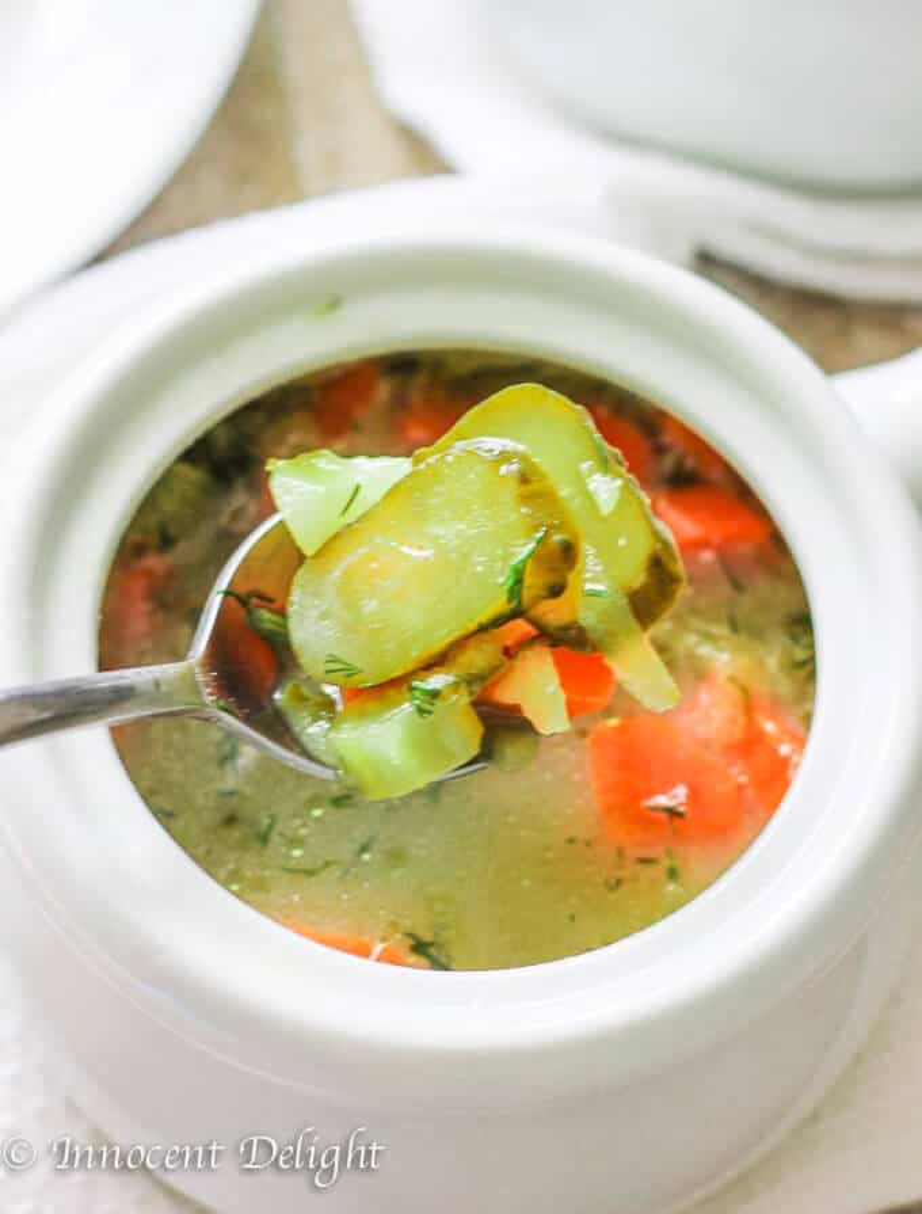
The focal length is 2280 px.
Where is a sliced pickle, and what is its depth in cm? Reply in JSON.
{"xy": [431, 566], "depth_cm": 28.9}
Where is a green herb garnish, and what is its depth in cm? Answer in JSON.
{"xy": [519, 570], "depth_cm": 28.5}
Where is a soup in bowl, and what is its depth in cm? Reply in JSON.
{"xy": [534, 790], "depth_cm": 31.4}
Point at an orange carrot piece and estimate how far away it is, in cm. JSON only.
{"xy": [660, 784], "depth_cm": 31.7}
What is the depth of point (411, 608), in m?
0.289
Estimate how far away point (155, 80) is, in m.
0.407
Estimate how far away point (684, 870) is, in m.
0.306
